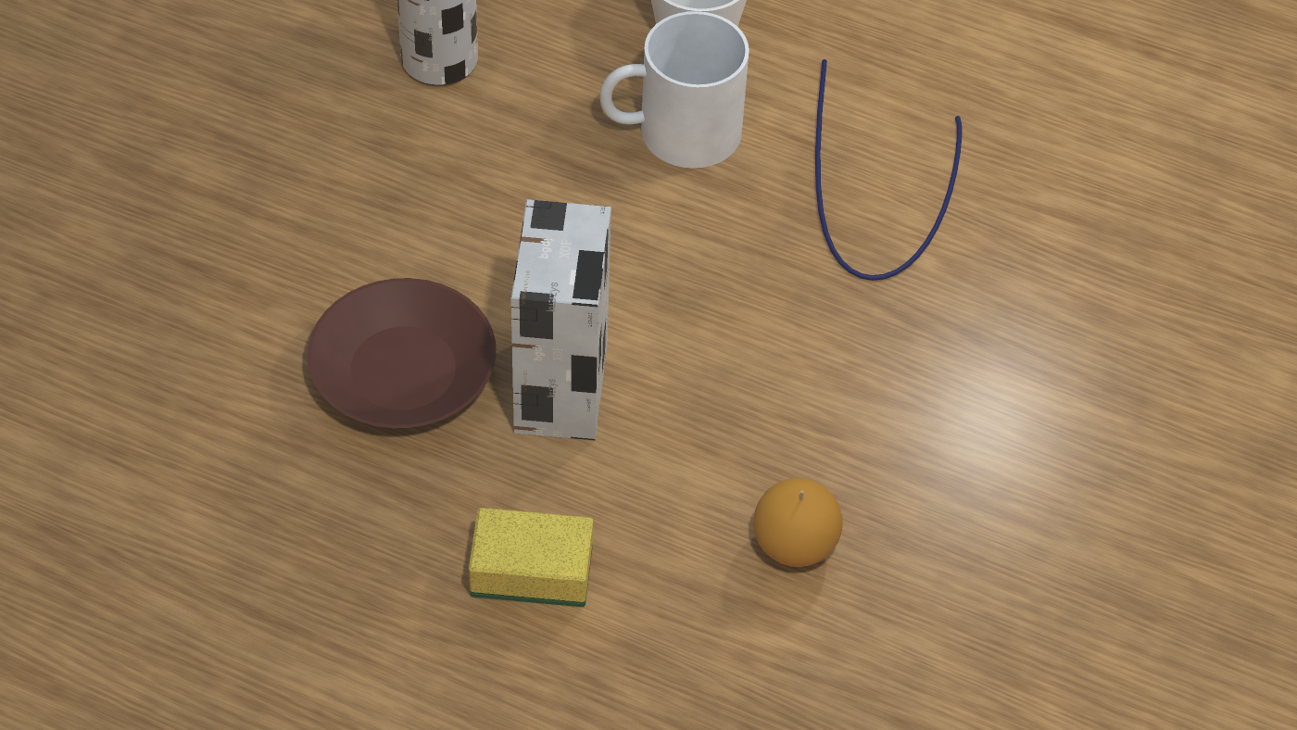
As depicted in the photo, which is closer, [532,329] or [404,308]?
[532,329]

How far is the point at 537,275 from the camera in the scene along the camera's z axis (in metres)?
1.83

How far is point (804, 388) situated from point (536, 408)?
217 mm

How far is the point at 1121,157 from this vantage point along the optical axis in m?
2.14

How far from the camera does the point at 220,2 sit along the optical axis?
7.290ft

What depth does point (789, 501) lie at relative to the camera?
185.2cm

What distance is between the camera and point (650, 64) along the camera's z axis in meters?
2.06

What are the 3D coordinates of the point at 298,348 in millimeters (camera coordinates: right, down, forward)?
(-275, -13, 1998)

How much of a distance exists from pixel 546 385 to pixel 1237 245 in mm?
603

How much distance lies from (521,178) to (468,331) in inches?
6.96

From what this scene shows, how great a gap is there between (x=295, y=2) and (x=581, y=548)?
2.109 ft

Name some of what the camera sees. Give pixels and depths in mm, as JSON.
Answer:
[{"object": "plate", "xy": [401, 353], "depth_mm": 1993}, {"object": "mug", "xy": [682, 108], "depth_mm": 2067}]

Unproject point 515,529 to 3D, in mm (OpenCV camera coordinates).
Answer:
(-97, 120, 1856)

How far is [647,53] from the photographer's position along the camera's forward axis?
6.775 ft

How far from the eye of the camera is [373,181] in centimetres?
210.4

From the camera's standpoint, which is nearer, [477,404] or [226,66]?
[477,404]

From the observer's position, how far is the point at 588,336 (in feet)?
6.06
